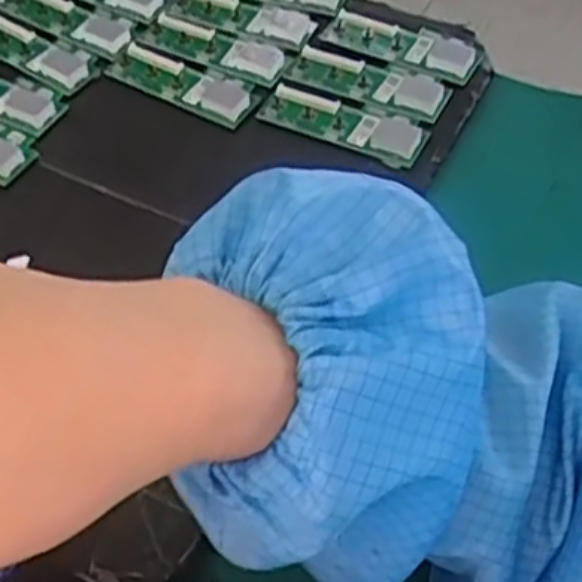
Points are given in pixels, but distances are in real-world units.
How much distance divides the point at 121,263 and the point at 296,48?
194 mm

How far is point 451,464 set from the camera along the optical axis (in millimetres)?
256

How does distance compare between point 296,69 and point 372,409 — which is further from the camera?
point 296,69

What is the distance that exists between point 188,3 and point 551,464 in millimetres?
427

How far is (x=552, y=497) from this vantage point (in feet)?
1.086

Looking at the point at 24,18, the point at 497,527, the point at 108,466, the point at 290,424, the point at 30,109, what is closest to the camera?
the point at 108,466

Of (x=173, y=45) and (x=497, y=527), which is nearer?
(x=497, y=527)

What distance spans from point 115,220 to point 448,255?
307 mm

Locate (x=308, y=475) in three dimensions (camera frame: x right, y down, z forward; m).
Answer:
(0.004, 0.048, 0.242)

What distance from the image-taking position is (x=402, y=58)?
1.945ft

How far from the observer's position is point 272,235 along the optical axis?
0.876 ft

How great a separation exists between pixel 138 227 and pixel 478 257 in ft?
0.671

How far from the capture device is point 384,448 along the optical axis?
24.3 centimetres

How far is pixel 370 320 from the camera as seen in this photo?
261mm

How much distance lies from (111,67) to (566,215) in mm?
298

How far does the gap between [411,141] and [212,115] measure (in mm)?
121

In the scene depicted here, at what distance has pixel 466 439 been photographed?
261 millimetres

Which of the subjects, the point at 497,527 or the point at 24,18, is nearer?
the point at 497,527

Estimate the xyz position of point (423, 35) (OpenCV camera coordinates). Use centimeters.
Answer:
(8.4, -16.3, 60.0)

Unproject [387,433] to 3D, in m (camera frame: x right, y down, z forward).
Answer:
(0.025, 0.037, 0.243)

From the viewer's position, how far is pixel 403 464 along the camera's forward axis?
0.806ft

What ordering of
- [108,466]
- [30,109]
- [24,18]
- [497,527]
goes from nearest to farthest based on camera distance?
[108,466] → [497,527] → [30,109] → [24,18]

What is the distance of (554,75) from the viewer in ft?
6.485
